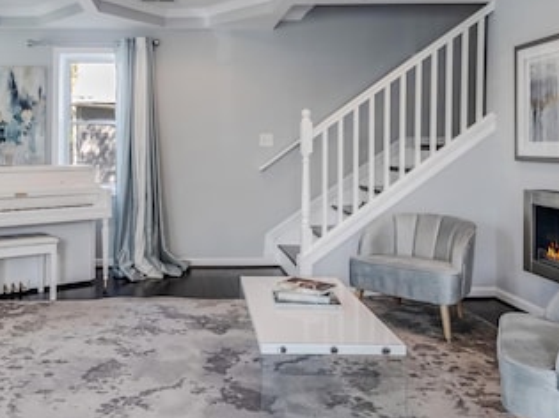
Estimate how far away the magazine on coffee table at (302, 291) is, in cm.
280.1
